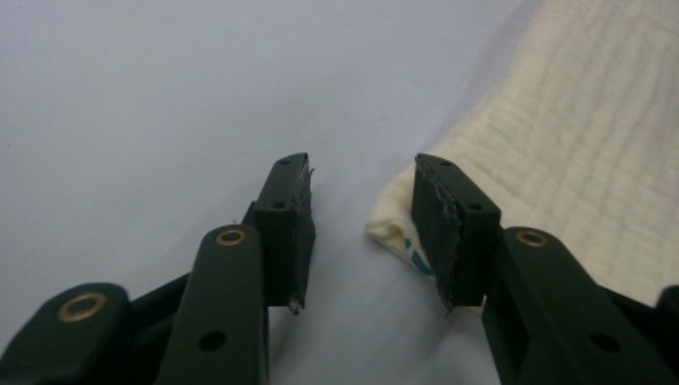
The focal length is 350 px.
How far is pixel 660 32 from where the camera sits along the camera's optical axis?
0.17m

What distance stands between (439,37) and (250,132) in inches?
3.76

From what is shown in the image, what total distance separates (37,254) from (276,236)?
80 mm

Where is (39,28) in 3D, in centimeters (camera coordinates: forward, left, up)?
(14.5, 12.6, 6.9)

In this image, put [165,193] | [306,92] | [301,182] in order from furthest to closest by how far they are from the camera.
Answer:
[306,92], [165,193], [301,182]

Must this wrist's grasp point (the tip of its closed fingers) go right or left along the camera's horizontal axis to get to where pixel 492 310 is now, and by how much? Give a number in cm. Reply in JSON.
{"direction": "right", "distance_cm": 2.1}

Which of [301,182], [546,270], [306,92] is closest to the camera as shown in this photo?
[546,270]

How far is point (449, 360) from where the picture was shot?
0.10 meters

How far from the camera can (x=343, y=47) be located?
150mm

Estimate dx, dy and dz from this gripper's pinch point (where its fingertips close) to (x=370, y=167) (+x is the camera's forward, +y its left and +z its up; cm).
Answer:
(1.0, -0.1, 1.1)

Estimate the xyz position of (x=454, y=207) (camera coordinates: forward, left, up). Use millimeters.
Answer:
(75, -25, -3)

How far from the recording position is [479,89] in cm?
14.2

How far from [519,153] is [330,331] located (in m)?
0.08

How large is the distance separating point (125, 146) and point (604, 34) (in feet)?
0.70

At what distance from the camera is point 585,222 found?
0.10 metres

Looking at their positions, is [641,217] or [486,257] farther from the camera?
[641,217]

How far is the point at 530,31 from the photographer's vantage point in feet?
0.53

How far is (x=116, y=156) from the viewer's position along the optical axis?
11.8 centimetres

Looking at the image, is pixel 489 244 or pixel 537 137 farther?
pixel 537 137

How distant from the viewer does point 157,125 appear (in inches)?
4.93

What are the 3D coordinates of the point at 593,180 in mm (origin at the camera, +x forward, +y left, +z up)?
(113, -83, 4)

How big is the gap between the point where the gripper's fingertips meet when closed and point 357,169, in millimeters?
15

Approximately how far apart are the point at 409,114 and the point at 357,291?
0.07 m

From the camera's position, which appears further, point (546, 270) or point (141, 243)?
point (141, 243)

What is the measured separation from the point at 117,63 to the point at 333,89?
3.44 inches

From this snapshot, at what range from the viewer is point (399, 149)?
0.13 metres

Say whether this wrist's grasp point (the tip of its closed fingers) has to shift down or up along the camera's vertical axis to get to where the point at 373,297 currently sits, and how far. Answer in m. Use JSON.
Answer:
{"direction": "down", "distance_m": 0.029}
